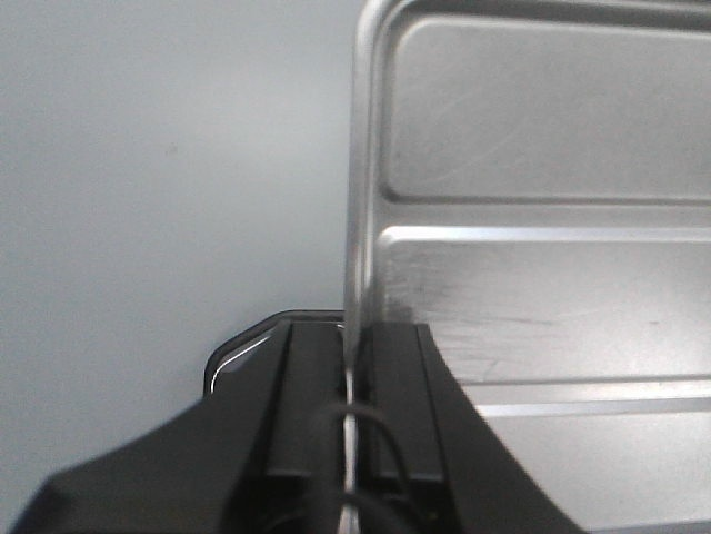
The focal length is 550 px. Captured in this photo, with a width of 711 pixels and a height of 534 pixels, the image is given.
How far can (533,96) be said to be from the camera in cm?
13.0

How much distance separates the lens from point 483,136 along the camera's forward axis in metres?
0.130

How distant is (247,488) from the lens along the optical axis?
0.067m

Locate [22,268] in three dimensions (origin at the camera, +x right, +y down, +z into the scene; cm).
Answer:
(-54.8, 4.5, 94.4)

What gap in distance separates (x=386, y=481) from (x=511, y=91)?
92 millimetres

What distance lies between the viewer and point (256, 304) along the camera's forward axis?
38.90 inches

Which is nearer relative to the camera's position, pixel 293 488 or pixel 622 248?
pixel 293 488

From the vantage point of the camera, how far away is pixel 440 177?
0.131 metres

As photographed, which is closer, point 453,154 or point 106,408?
point 453,154

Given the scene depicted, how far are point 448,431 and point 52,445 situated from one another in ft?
3.481

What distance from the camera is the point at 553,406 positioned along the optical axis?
5.81 inches

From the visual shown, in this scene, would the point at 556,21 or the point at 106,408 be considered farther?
the point at 106,408

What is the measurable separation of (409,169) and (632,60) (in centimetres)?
5.9

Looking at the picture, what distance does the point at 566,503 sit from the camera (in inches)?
6.17

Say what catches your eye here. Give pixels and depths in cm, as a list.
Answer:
- silver tray [533, 279]: 14.0 cm
- plain grey table [167, 168]: 93.9 cm

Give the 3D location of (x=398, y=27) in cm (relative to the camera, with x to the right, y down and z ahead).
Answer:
(1.2, -4.8, 12.3)

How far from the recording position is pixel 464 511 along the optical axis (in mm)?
64
